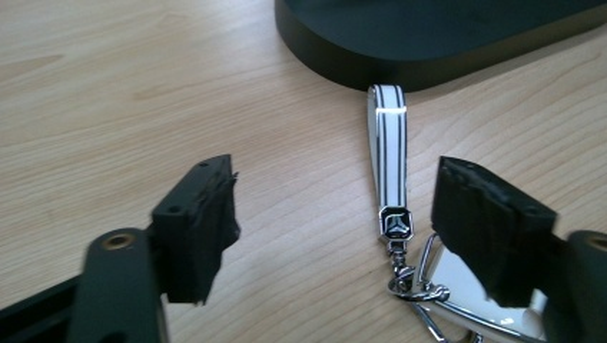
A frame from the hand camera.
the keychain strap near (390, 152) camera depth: 16.3 cm
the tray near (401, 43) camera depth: 18.2 cm
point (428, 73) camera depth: 18.5 cm
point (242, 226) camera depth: 15.8 cm
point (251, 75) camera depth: 20.0 cm
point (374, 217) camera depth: 16.3 cm
